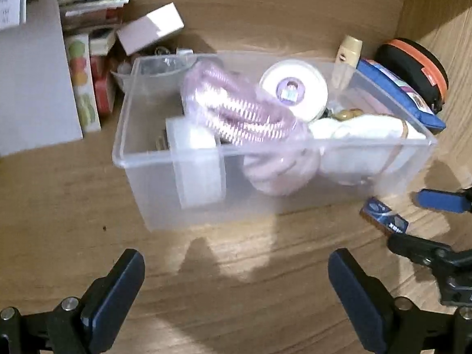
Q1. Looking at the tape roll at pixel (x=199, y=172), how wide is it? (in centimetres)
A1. Close to 2.5 centimetres.

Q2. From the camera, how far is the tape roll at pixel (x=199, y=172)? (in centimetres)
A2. Maybe 13.6 centimetres.

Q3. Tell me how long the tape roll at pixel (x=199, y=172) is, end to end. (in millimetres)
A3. It measures roughly 54 millimetres.

